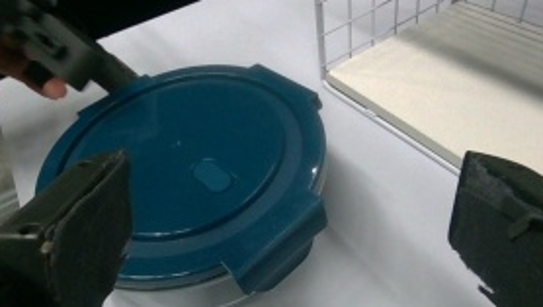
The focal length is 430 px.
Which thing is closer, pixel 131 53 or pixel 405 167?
pixel 405 167

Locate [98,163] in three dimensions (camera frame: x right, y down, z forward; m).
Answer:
(-0.036, 0.002, 0.087)

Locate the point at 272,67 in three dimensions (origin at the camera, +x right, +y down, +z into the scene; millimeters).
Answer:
(0, -76, 375)

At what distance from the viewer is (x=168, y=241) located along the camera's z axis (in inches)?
6.78

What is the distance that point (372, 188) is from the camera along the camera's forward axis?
26.6cm

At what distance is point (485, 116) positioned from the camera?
0.279 m

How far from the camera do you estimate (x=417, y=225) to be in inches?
9.56

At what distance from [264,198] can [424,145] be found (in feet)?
0.471

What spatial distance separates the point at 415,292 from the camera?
0.215m

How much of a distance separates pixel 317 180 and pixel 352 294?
71 millimetres

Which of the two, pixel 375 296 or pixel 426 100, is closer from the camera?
pixel 375 296

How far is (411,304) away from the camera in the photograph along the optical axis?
21.1 cm

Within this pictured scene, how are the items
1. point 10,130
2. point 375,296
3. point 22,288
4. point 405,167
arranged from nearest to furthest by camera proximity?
point 22,288 → point 375,296 → point 405,167 → point 10,130

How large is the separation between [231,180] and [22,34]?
14.6 centimetres

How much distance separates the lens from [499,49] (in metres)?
0.326

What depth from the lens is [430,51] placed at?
337mm

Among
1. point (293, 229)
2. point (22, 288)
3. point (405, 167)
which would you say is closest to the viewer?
point (22, 288)

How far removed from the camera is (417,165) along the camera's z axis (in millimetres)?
275

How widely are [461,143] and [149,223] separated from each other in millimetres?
193

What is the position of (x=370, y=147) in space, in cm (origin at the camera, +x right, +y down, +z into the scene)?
(6.6, -0.4, 29.1)

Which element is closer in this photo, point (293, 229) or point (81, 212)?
point (81, 212)

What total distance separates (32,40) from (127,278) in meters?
0.145
